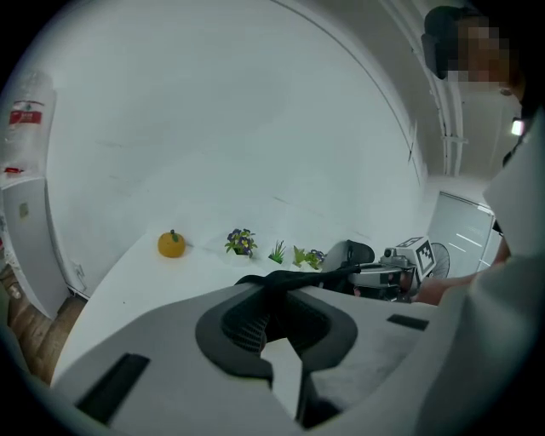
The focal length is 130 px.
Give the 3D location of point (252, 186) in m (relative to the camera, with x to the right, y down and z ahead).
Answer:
(-0.076, -0.129, 0.506)

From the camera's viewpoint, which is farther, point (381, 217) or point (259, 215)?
point (381, 217)

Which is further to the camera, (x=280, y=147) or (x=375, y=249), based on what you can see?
(x=375, y=249)

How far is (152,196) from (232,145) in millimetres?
365

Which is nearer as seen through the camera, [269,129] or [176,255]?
[176,255]

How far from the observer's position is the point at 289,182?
556 millimetres

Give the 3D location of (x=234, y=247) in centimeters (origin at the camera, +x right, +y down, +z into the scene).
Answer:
(-13.4, 10.7, 45.2)

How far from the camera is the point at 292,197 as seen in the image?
583mm

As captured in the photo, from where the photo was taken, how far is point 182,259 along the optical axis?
0.400 meters

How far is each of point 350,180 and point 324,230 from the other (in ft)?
1.120

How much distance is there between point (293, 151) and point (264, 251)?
1.587ft

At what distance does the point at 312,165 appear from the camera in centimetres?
57.0

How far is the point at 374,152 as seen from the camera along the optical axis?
27.72 inches

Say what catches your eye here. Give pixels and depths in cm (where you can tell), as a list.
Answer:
- white cabinet [30,239]
- orange pumpkin ornament [171,244]: 37.0 cm
- red-and-white label [25,115]

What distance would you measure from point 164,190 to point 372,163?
1186mm

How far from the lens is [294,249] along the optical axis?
651mm

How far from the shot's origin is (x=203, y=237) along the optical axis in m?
0.497

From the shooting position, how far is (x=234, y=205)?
505mm
